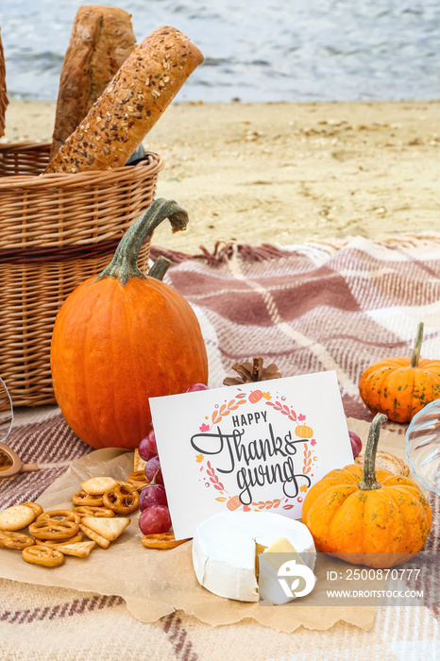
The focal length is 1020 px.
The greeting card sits 0.959 metres from the camera.
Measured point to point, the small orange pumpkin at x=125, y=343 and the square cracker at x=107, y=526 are 0.207 metres apart.
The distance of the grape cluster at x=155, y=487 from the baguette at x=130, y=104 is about 0.426 metres.
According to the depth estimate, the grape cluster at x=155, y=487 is 0.957 metres from the camera.
